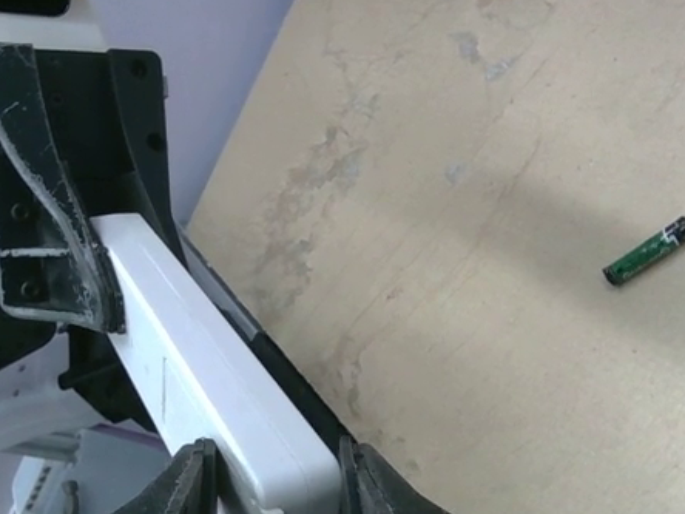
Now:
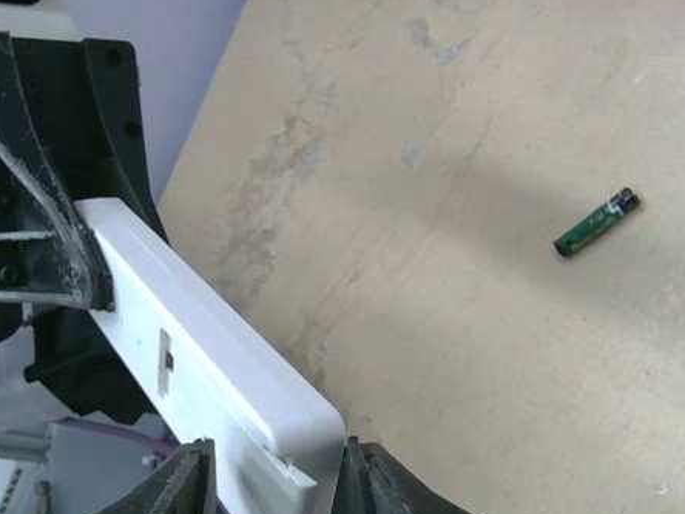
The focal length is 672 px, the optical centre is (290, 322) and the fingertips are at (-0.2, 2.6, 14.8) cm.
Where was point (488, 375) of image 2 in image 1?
[529, 403]
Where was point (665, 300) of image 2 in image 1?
out of view
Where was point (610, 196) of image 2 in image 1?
[665, 225]
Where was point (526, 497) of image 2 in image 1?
out of view
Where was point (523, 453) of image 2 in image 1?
[564, 486]
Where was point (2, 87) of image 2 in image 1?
[23, 101]
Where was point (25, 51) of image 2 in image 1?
[49, 63]
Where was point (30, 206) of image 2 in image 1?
[48, 222]
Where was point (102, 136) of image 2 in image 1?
[124, 149]
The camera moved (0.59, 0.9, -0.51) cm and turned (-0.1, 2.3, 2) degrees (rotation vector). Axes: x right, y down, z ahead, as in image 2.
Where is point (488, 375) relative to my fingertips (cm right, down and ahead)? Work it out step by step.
Same point in image 1: (529, 403)
Lens distortion: small
Without the rotation = (529, 403) rotated by (0.1, -2.3, -2) degrees = (502, 393)
Disparity in y = 393 - 375 = 18 px
Pixels from centre = 393 - 322 = 71 px
Depth = (focal length × move down - pixels from centre × move ahead) / disparity = (672 × 0.9 - 71 × (-0.51)) / 18 = (604.8 - (-36.21)) / 18 = 641.01 / 18 = 35.6 cm
Right of the camera = (x - centre x) × depth / focal length = (488 - 290) × 35.6 / 672 = 10.5 cm
Down from the camera = (y - centre y) × depth / focal length = (375 - 322) × 35.6 / 672 = 2.8 cm
From the fingertips = (right, down, depth) - fingertips = (10.5, 2.8, 35.6) - (-0.2, 2.6, 14.8) = (10.7, 0.2, 20.8) cm
Between the fingers? no
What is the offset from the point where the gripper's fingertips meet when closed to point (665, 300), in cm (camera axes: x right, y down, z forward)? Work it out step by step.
Same point in image 1: out of view, so can't triangulate
Depth ≈ 29.4 cm
Right of the camera ≈ 16.6 cm
Down from the camera ≈ -1.0 cm
From the fingertips = (right, down, depth) - fingertips = (16.6, -1.0, 29.4) - (-0.2, 2.6, 14.8) = (16.8, -3.6, 14.6) cm
Between the fingers? no
